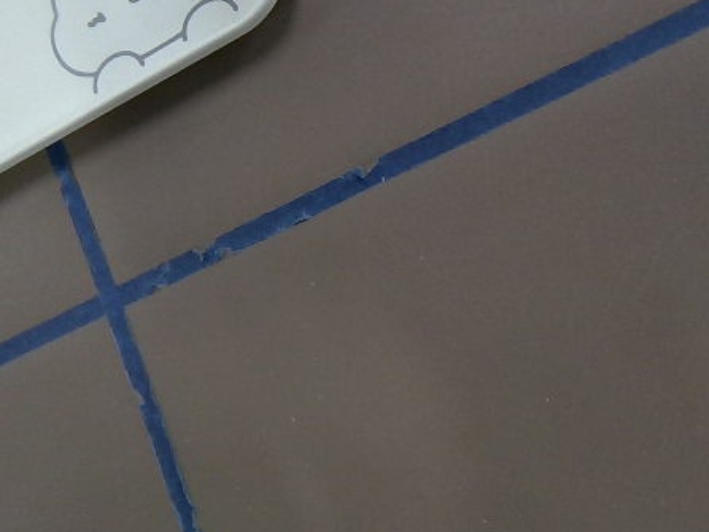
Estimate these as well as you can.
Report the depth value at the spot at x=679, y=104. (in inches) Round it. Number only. 10
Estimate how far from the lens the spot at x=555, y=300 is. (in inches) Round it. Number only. 11
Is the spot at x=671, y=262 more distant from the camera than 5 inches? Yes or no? Yes
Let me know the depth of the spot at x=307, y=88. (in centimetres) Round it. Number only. 30
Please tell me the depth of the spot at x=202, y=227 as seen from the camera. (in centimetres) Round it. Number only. 32
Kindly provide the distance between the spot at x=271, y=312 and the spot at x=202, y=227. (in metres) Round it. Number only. 0.05
